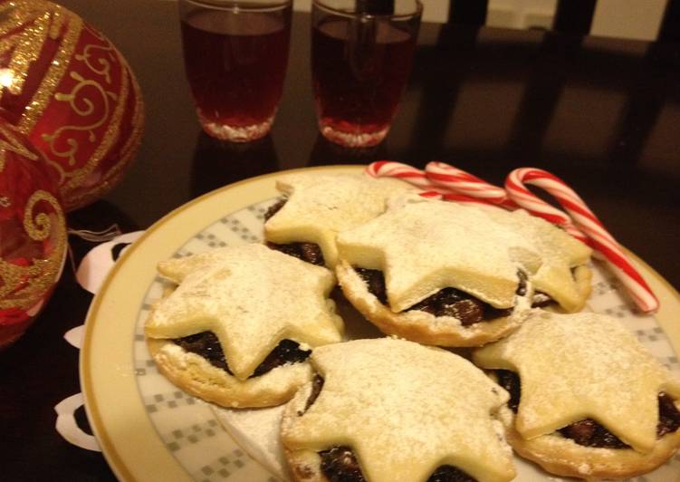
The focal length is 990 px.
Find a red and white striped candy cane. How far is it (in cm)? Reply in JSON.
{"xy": [581, 227], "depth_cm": 35.5}
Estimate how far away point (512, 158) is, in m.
0.443
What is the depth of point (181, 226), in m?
0.340
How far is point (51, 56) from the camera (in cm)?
31.1
